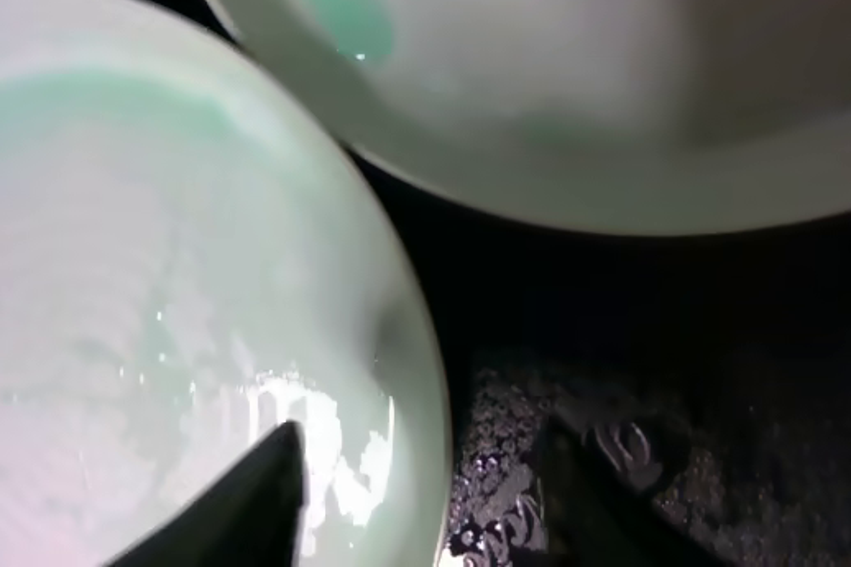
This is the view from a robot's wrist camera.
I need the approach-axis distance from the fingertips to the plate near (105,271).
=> ~4.0cm
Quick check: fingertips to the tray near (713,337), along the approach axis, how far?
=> ~2.0cm
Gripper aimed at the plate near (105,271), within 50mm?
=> no
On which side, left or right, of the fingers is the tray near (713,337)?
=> right
